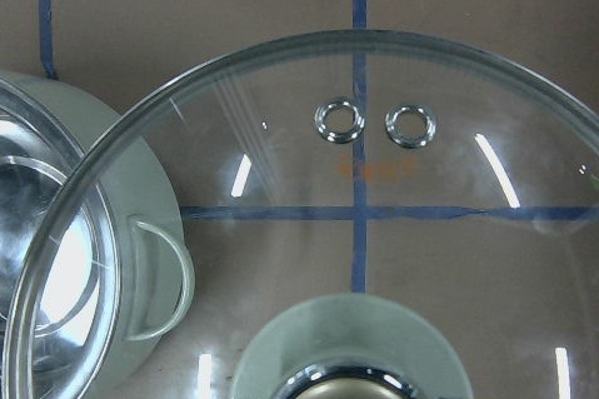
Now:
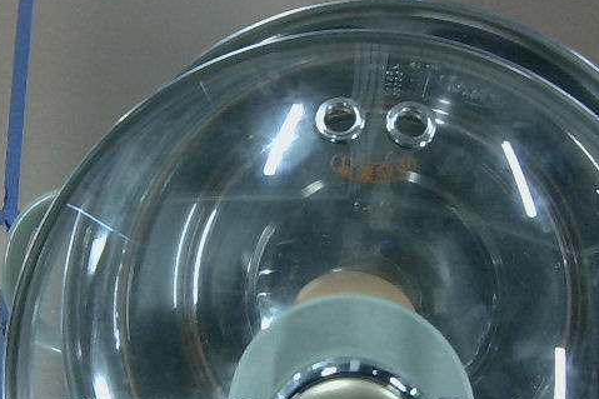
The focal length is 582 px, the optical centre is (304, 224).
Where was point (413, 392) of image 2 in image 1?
moved
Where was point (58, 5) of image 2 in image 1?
out of view
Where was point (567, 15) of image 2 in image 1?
[154, 27]
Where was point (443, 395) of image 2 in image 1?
moved
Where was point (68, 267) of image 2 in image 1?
out of view
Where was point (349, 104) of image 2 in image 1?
moved
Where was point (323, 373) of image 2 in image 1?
moved
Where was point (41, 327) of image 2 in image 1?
out of view
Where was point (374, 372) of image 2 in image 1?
moved
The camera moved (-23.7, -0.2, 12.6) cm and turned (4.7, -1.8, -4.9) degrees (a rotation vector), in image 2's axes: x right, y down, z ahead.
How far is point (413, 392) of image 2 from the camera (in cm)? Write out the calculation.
Same point in image 1: it moved, so can't triangulate
Estimated depth ≈ 14.5 cm
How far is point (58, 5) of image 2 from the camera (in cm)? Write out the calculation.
Same point in image 1: out of view, so can't triangulate
Estimated depth ≈ 36.8 cm
